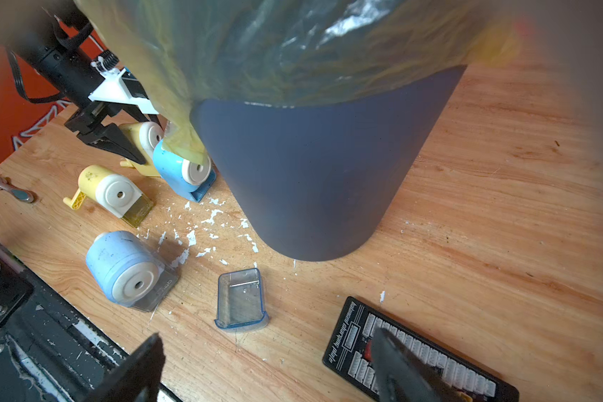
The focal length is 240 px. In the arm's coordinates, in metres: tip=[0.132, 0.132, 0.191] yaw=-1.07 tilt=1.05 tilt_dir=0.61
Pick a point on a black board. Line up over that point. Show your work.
Black board: at (434, 359)
Where the gripper would land: (302, 362)
Gap right in the image ≈ 0.120 m
Gap up in the image ≈ 0.003 m
Image right, in the arm's axes = (cos(yaw), sin(yaw)) = (cos(-1.07), sin(-1.07)) = (0.480, -0.877)
Image up, in the arm's axes = (-sin(yaw), cos(yaw)) = (0.877, 0.480)
Move = gap right × image right + gap up × image up = 0.120 × (0.480, -0.877) + 0.003 × (0.877, 0.480) = (0.060, -0.104) m
New position = tip + move = (0.132, 0.132) + (0.060, -0.104) = (0.192, 0.028) m
Distance to move = √(0.060² + (-0.104)²) = 0.120 m
Lined up already (within 0.02 m)? 0.120 ≥ 0.02, so no
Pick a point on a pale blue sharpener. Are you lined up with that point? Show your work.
Pale blue sharpener: at (126, 269)
Where the gripper would land: (302, 362)
Gap right in the image ≈ -0.165 m
Gap up in the image ≈ 0.072 m
Image right, in the arm's axes = (cos(yaw), sin(yaw)) = (cos(-1.07), sin(-1.07)) = (0.480, -0.877)
Image up, in the arm's axes = (-sin(yaw), cos(yaw)) = (0.877, 0.480)
Move = gap right × image right + gap up × image up = -0.165 × (0.480, -0.877) + 0.072 × (0.877, 0.480) = (-0.016, 0.179) m
New position = tip + move = (0.132, 0.132) + (-0.016, 0.179) = (0.116, 0.311) m
Distance to move = √((-0.016)² + 0.179²) = 0.180 m
Lined up (within 0.02 m)? 0.180 ≥ 0.02, so no
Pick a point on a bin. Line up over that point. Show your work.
Bin: at (303, 166)
Where the gripper would land: (302, 362)
Gap right in the image ≈ 0.019 m
Gap up in the image ≈ 0.091 m
Image right, in the arm's axes = (cos(yaw), sin(yaw)) = (cos(-1.07), sin(-1.07)) = (0.480, -0.877)
Image up, in the arm's axes = (-sin(yaw), cos(yaw)) = (0.877, 0.480)
Move = gap right × image right + gap up × image up = 0.019 × (0.480, -0.877) + 0.091 × (0.877, 0.480) = (0.089, 0.027) m
New position = tip + move = (0.132, 0.132) + (0.089, 0.027) = (0.221, 0.159) m
Distance to move = √(0.089² + 0.027²) = 0.093 m
Lined up already (within 0.02 m)? 0.093 ≥ 0.02, so no
